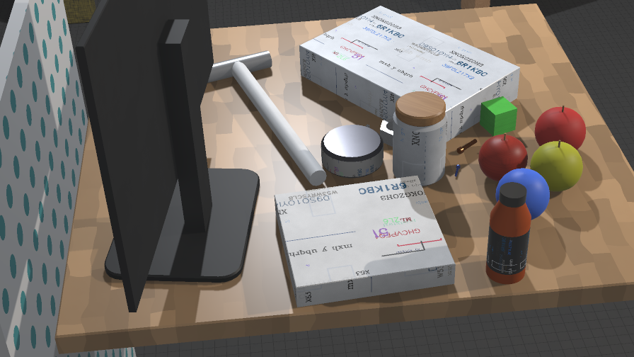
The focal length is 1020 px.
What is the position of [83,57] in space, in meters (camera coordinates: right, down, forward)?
(-0.200, -0.103, 0.877)

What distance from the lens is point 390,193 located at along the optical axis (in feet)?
4.257

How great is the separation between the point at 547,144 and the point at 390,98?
0.243m

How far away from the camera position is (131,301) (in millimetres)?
1049

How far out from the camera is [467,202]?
52.30 inches

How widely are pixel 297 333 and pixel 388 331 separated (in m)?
0.212

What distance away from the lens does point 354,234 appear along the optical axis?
1236 millimetres

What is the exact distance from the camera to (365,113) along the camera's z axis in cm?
150.5

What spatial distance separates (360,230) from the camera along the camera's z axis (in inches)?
48.88

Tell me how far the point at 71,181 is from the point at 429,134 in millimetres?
625

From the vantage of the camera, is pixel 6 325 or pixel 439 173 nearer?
pixel 6 325

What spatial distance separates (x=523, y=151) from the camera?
4.371 ft

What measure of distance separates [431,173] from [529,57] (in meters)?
0.378

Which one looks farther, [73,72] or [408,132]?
[73,72]

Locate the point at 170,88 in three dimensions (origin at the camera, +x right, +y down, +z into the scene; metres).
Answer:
(-0.166, -0.101, 1.159)

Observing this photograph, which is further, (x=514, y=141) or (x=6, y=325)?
(x=514, y=141)

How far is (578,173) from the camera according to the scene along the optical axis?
4.299 feet

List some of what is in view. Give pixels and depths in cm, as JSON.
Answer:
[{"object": "box", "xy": [405, 64], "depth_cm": 150.7}, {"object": "jar", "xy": [419, 137], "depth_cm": 130.5}, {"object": "can", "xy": [352, 151], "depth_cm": 137.0}, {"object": "hammer", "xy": [269, 109], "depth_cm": 147.8}]
